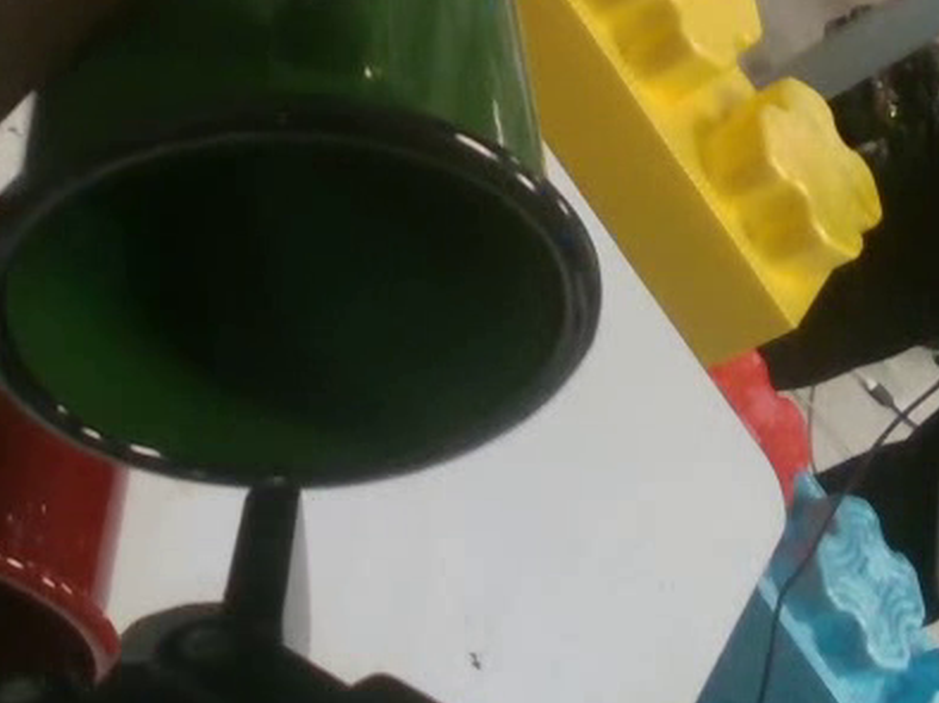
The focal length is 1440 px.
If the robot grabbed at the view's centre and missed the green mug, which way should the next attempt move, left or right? left
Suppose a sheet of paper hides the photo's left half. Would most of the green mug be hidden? yes
